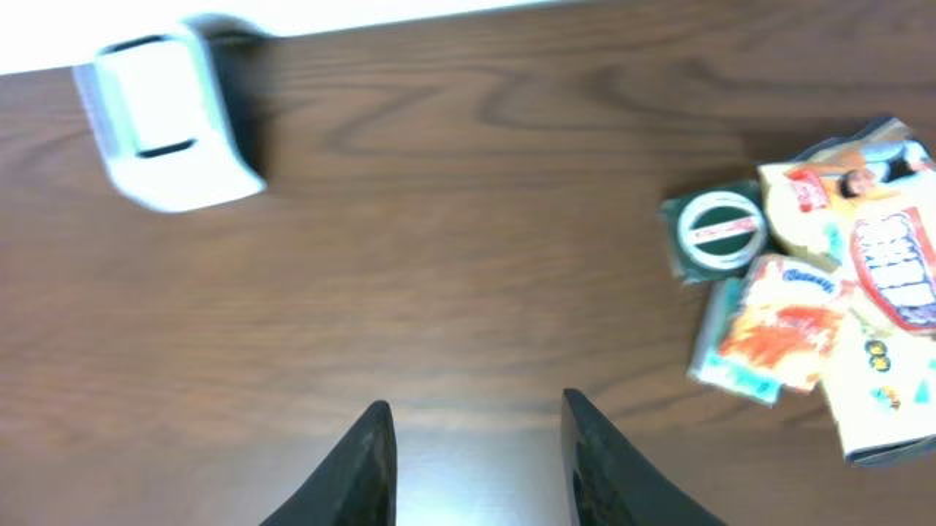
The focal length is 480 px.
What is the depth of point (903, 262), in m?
0.312
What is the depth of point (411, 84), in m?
0.417
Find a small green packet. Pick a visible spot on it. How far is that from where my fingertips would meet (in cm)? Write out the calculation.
Where the fingertips would meet: pixel (462, 434), depth: about 9.5 cm
Small green packet: pixel (712, 218), depth: about 34.2 cm
Ahead = object depth - fingertip depth = 34.2 - 9.5 = 24.7 cm
Right of the fingertips: about 18.1 cm
Down from the fingertips: about -6.5 cm
Total distance = sqrt(ahead^2 + right^2 + down^2) = sqrt(24.7^2 + 18.1^2 + (-6.5)^2) = 31.3 cm
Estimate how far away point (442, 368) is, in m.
0.378
